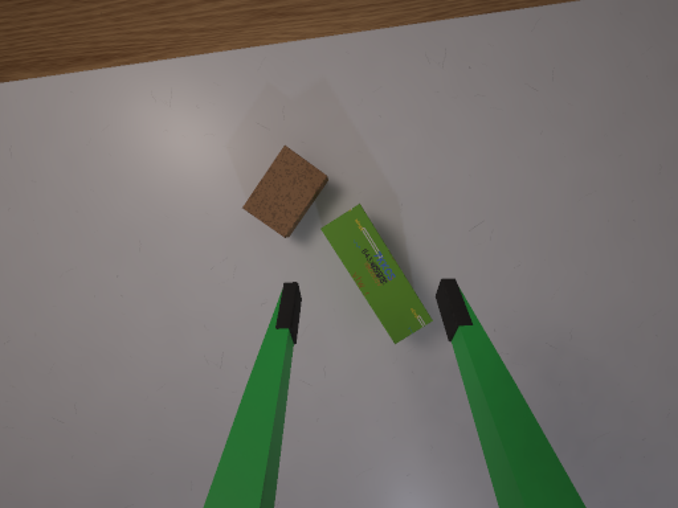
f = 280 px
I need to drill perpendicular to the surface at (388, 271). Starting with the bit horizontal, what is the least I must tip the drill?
around 90 deg
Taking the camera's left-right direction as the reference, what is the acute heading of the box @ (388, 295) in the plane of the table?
around 57 deg
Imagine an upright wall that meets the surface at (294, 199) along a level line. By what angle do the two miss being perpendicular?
around 0 deg
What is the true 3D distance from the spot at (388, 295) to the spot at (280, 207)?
around 5 inches
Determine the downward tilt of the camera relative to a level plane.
around 85 deg
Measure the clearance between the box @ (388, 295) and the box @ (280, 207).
around 1 inch
